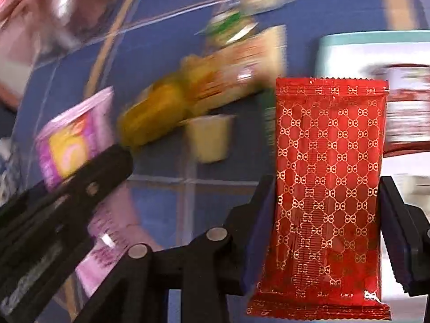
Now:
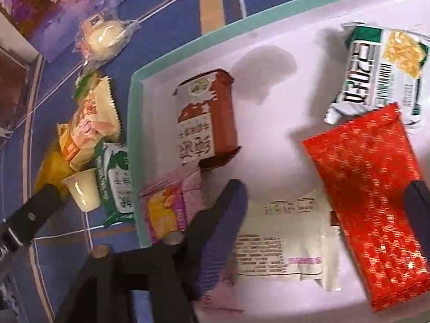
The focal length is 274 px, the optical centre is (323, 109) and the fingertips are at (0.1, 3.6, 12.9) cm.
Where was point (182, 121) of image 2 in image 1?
[396, 100]
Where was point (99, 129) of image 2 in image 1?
[266, 77]
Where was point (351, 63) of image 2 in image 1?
out of view
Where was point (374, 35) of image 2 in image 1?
out of view
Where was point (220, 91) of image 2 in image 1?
out of view
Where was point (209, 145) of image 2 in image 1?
out of view
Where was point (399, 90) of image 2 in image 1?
out of view
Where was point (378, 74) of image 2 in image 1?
out of view
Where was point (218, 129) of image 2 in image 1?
out of view
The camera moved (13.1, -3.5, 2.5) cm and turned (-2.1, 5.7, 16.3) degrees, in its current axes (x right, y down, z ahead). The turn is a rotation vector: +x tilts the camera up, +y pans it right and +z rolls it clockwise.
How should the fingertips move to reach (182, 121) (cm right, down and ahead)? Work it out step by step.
In image 1: (396, 100)
Lens distortion: too large to triangulate
Estimated depth ≈ 18.1 cm
Right of the camera ≈ -10.3 cm
Down from the camera ≈ 0.8 cm
From the fingertips = (right, down, depth) - fingertips = (-10.3, 0.8, 18.1) - (0.1, 3.6, 12.9) = (-10.4, -2.8, 5.2) cm
Between the fingers? no
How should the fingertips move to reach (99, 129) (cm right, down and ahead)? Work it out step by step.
In image 1: (266, 77)
Lens distortion: too large to triangulate
Estimated depth ≈ 19.3 cm
Right of the camera ≈ -21.0 cm
Down from the camera ≈ 1.8 cm
From the fingertips = (right, down, depth) - fingertips = (-21.0, 1.8, 19.3) - (0.1, 3.6, 12.9) = (-21.1, -1.8, 6.4) cm
Between the fingers? no
